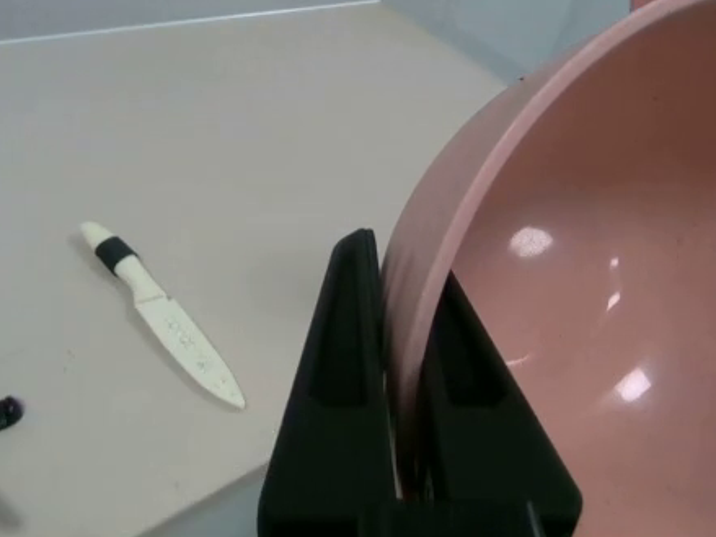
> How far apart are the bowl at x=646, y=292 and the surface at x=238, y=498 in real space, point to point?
250mm
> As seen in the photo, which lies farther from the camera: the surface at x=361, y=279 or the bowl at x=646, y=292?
the bowl at x=646, y=292
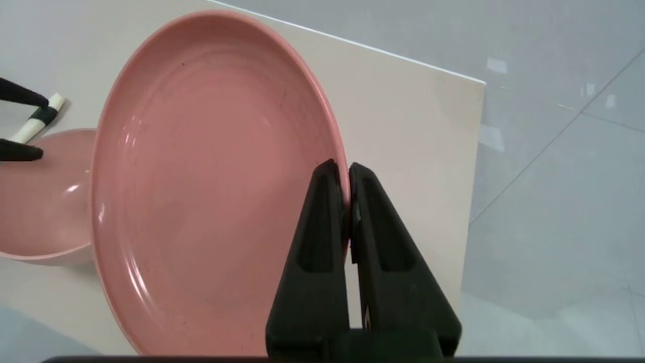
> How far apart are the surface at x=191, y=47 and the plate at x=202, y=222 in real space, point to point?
87mm
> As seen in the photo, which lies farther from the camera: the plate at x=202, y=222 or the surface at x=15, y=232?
the surface at x=15, y=232
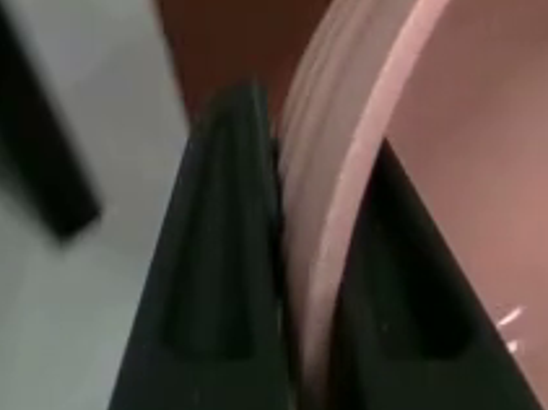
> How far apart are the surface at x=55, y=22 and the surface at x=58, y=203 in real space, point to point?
35mm
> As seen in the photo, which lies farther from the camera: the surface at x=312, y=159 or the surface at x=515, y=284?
the surface at x=515, y=284
